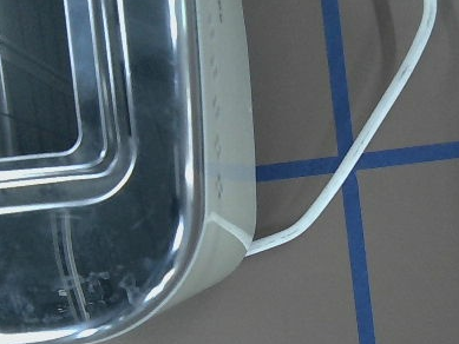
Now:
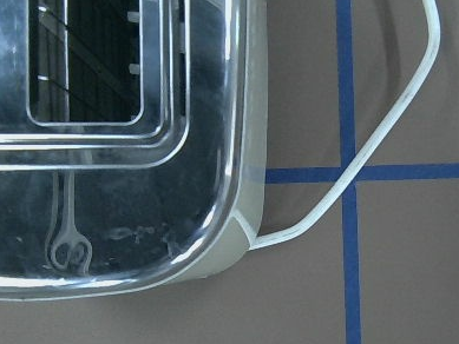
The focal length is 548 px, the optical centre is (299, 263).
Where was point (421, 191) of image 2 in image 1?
[429, 175]
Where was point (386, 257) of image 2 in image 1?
[396, 250]
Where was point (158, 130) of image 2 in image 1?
[103, 156]
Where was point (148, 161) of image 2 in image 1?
[95, 195]
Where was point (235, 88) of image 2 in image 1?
[188, 99]
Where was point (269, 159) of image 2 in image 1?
[259, 155]
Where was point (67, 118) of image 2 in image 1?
[9, 147]
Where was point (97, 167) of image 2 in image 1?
[35, 208]
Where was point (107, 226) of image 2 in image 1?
[55, 275]
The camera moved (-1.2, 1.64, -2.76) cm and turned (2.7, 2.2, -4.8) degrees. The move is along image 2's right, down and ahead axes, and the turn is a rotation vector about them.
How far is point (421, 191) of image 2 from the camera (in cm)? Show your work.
In image 1: (429, 175)
Lens distortion: small
Corrected for the turn = (429, 175) rotated by (-2.7, -2.2, 4.8) degrees = (412, 212)
Parallax in y = 212 - 191 = 21 px
Pixels from centre = 212 - 263 = -51 px
Depth = (focal length × move down - pixels from centre × move ahead) / parallax = (548 × 1.64 - (-51) × (-2.76)) / 21 = (898.72 - 140.76) / 21 = 757.96 / 21 = 36.1 cm
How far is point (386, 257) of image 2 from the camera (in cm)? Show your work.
In image 1: (396, 250)
Lens distortion: small
Corrected for the turn = (396, 250) rotated by (-2.7, -2.2, 4.8) degrees = (374, 283)
Parallax in y = 283 - 257 = 26 px
Pixels from centre = 283 - 263 = 20 px
Depth = (focal length × move down - pixels from centre × move ahead) / parallax = (548 × 1.64 - 20 × (-2.76)) / 26 = (898.72 - (-55.2)) / 26 = 953.92 / 26 = 36.7 cm
